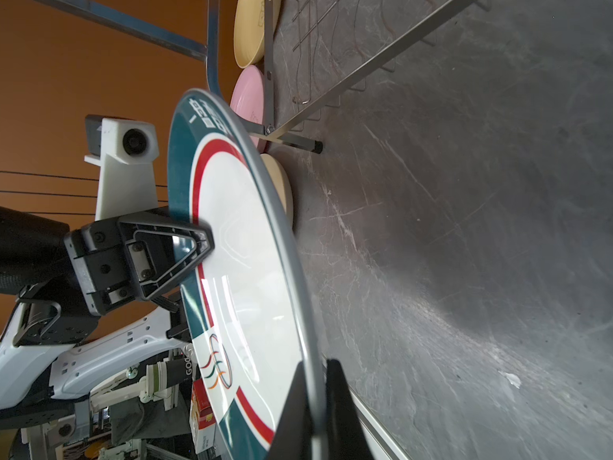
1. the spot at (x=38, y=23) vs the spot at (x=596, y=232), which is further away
the spot at (x=38, y=23)
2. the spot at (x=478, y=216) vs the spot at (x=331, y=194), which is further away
the spot at (x=331, y=194)
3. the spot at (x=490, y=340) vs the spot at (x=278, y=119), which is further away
the spot at (x=278, y=119)
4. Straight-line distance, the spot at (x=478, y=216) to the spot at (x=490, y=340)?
roughly 0.087 metres
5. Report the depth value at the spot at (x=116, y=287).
roughly 0.221 metres
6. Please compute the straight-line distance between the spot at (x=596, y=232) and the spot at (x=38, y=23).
roughly 0.828 metres
